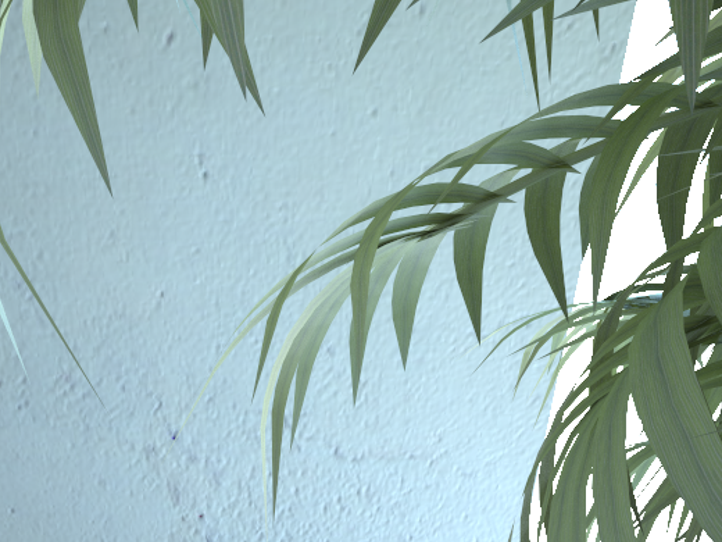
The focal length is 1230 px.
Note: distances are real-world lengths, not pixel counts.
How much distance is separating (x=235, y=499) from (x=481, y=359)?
0.39 meters

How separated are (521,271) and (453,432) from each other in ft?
0.87

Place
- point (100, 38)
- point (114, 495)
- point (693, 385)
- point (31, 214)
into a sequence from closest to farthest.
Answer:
point (693, 385)
point (100, 38)
point (31, 214)
point (114, 495)

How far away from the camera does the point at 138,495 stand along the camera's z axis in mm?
1647

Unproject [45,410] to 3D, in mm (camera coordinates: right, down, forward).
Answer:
(-403, 178, 1549)

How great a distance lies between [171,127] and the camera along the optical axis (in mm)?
1333

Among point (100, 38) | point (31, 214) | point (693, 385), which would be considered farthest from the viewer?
point (31, 214)

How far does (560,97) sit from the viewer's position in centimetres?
135

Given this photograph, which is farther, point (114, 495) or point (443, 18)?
point (114, 495)

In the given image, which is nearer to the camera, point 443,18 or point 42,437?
point 443,18

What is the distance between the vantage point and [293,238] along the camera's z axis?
143 centimetres

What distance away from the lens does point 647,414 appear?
0.22 m

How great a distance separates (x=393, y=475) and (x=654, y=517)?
1.20 m

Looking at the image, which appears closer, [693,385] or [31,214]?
[693,385]

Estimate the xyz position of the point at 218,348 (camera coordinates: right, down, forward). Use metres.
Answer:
(-0.18, 0.10, 1.51)

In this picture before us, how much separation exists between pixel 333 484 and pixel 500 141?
4.31 ft

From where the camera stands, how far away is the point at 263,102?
1.33 m

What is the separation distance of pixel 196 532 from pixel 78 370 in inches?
12.7

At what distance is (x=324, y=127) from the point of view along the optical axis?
135 cm

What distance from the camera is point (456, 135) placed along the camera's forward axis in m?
1.37

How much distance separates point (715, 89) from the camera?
42 cm

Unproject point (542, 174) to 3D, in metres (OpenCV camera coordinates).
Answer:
(0.06, -0.03, 0.42)

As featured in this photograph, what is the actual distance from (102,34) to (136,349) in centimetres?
42
